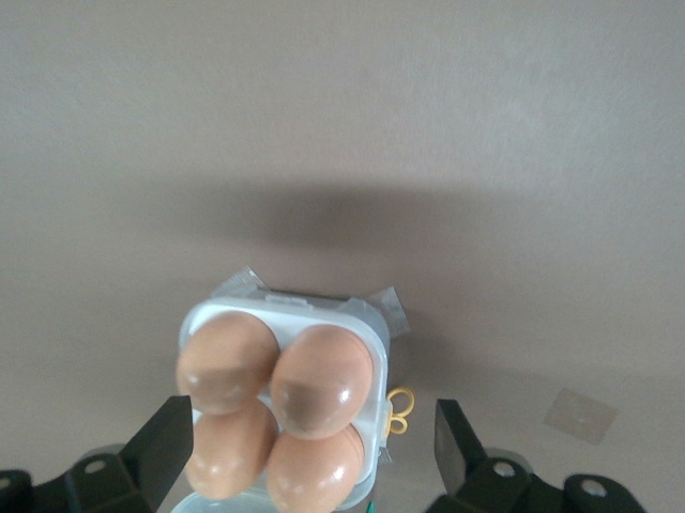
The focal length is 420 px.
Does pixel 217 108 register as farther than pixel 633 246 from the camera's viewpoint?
Yes

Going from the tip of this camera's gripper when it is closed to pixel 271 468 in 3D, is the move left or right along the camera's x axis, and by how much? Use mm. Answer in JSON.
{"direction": "left", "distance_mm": 22}

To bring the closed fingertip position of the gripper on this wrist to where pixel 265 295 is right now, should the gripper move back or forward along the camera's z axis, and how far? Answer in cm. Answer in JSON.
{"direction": "forward", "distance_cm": 4.1}

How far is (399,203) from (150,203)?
0.450ft

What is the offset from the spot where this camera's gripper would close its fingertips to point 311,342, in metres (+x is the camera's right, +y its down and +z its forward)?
(-0.003, -0.023, 0.015)

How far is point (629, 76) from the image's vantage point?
0.570 feet

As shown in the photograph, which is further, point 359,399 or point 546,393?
point 546,393

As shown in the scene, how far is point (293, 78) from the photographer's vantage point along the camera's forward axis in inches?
7.87

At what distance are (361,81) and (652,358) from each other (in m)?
0.19

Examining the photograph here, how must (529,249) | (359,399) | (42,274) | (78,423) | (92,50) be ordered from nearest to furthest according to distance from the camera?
(359,399)
(529,249)
(92,50)
(42,274)
(78,423)

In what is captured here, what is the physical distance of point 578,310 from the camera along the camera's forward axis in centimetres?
19.8

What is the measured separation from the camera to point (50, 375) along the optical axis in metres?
0.27

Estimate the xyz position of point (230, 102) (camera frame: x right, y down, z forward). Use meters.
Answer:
(-0.058, -0.079, 0.208)

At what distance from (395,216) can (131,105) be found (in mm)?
152

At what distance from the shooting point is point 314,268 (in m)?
0.22

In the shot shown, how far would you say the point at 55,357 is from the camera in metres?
0.27

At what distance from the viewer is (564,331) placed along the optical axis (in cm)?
20.1

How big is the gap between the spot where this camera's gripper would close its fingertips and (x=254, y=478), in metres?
0.06

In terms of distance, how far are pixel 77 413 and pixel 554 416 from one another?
0.958 ft

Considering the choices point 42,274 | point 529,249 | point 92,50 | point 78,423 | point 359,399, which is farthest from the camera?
point 78,423

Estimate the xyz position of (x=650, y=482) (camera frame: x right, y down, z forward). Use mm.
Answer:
(155, 114, 209)

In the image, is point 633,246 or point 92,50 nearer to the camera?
point 633,246

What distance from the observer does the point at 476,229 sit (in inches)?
7.83

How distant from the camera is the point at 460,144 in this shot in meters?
0.19

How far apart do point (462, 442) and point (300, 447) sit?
0.307ft

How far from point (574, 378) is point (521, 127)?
12.6cm

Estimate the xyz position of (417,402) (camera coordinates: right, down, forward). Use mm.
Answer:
(39, 78, 224)
